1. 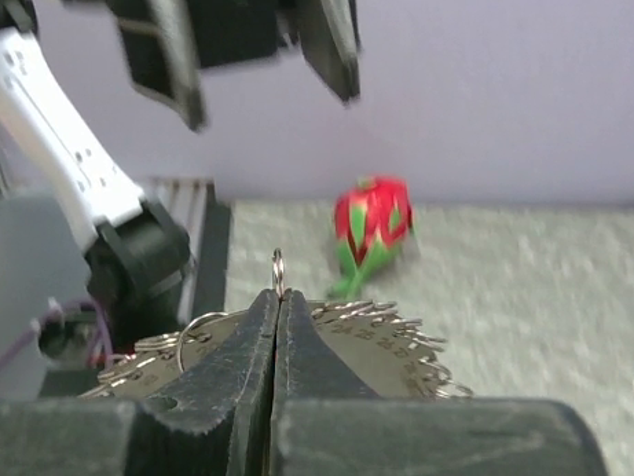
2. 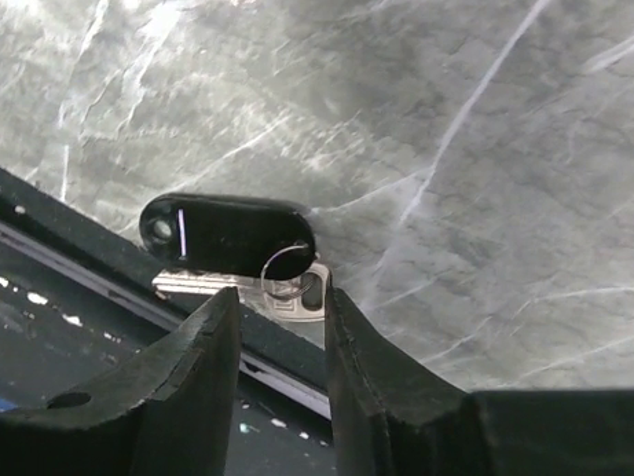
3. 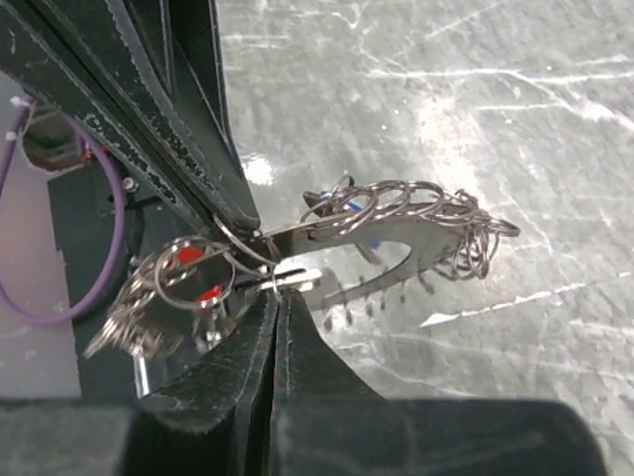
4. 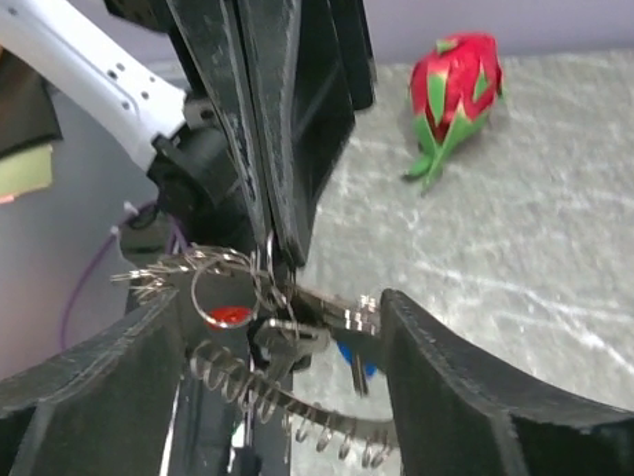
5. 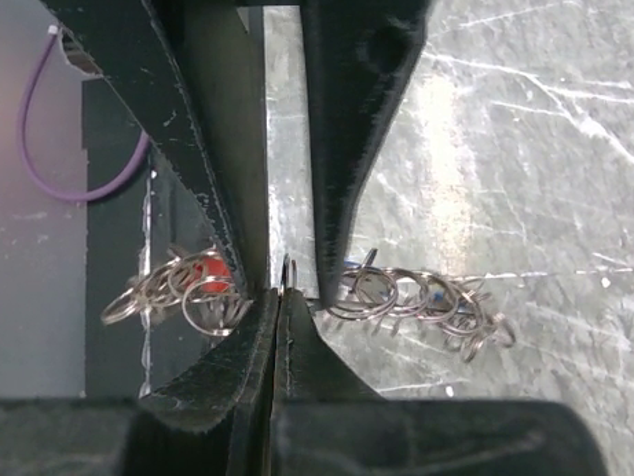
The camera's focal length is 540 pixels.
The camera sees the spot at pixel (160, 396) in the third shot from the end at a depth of 7.8cm.
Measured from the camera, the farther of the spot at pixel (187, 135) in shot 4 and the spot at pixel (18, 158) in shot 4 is the spot at pixel (18, 158) in shot 4.
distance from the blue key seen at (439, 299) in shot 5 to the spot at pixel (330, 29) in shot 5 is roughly 35.6cm
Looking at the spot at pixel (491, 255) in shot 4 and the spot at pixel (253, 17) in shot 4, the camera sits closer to the spot at pixel (253, 17) in shot 4.
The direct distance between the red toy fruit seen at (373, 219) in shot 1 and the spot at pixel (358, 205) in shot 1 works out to 2.5cm.
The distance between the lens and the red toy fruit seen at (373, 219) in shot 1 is 63.8cm.
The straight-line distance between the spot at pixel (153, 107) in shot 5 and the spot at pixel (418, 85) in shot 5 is 38.3cm.
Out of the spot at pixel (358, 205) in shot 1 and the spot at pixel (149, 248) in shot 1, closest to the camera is the spot at pixel (149, 248) in shot 1.
